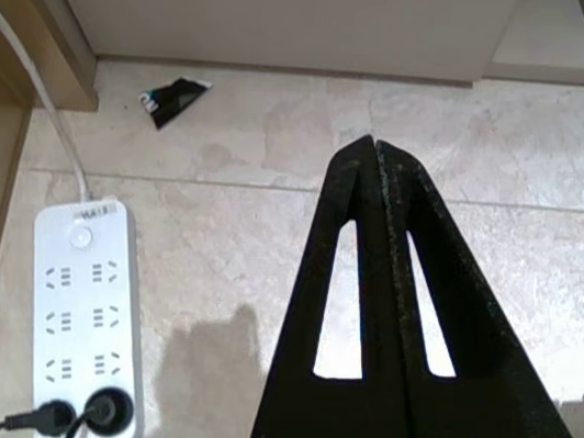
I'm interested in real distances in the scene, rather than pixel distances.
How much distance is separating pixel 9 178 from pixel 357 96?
357 millimetres

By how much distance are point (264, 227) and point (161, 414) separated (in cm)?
19.5

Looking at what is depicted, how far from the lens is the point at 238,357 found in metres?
0.67

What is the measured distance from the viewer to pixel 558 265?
26.97 inches

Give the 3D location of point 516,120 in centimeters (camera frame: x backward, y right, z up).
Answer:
(-73.1, 23.1, 10.2)

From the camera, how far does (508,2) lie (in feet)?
1.95

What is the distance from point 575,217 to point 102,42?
0.50 m

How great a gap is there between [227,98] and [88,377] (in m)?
0.31

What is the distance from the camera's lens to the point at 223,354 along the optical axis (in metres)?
0.67

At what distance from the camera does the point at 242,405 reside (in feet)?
2.15

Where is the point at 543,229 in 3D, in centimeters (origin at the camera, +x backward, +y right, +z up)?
(-69.6, 24.6, -1.0)

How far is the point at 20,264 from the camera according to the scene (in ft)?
2.28

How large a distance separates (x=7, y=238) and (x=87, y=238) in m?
0.10

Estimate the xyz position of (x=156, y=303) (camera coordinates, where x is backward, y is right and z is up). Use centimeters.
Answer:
(-68.3, -12.8, -7.9)

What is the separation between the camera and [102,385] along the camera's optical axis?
24.66 inches

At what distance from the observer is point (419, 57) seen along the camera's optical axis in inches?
27.14

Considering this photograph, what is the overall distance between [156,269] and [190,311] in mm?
53

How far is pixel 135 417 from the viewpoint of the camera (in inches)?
24.66
